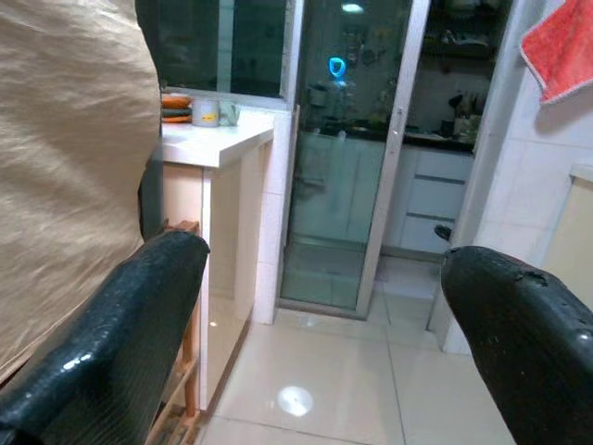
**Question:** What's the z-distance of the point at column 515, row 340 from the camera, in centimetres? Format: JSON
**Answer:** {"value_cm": 7.3}

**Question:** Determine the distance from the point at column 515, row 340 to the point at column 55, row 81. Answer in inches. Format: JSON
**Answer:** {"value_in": 17.2}

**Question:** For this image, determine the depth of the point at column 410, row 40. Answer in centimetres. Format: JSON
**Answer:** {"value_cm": 117.1}

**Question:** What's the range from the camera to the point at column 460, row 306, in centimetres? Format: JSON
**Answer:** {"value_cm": 9.3}

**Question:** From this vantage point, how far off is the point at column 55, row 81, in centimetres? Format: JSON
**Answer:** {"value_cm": 36.8}

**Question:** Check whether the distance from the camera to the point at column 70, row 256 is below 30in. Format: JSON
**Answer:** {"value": true}

